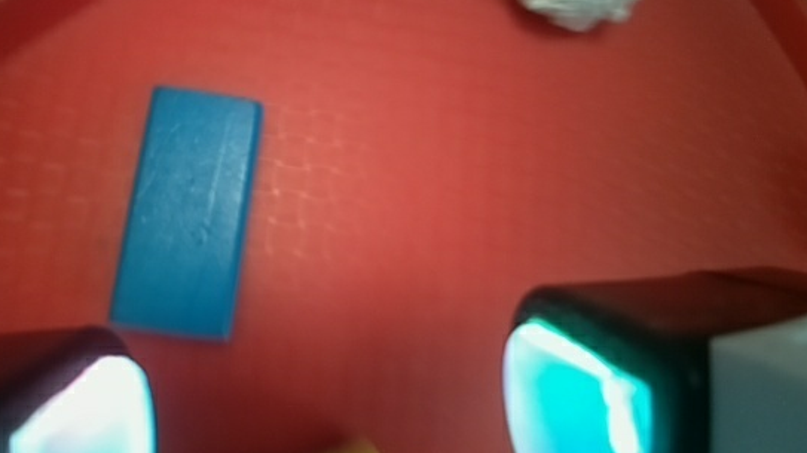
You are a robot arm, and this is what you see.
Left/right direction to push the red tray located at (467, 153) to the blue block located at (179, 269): left.
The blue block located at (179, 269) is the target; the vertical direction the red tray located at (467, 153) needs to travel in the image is down.
